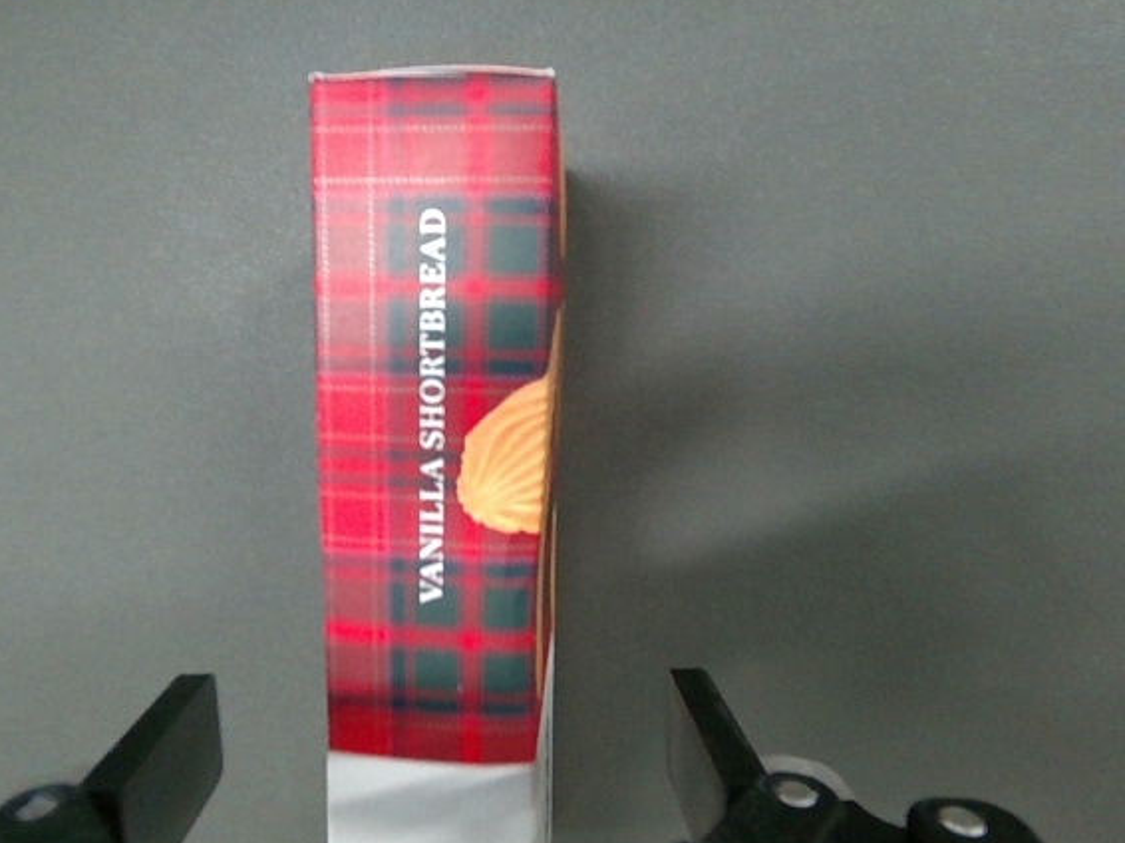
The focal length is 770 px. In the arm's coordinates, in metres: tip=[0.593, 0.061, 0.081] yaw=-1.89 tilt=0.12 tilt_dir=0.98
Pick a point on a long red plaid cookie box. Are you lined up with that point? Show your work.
Long red plaid cookie box: pixel (438, 175)
Where the gripper would land: (437, 676)
Error right in the picture ≈ 0.007 m
Error up in the picture ≈ 0.097 m
Picture right, in the arm's axes = (cos(yaw), sin(yaw)) = (cos(-1.89), sin(-1.89)) = (-0.314, -0.949)
Picture up, in the arm's axes = (-sin(yaw), cos(yaw)) = (0.949, -0.314)
Move = error right × picture right + error up × picture up = 0.007 × (-0.314, -0.949) + 0.097 × (0.949, -0.314) = (0.090, -0.037) m
Target = tip + move = (0.593, 0.061) + (0.090, -0.037) = (0.683, 0.024) m
Length of the move = √(0.090² + (-0.037)²) = 0.097 m
Lined up (within 0.02 m)? 0.097 ≥ 0.02, so no
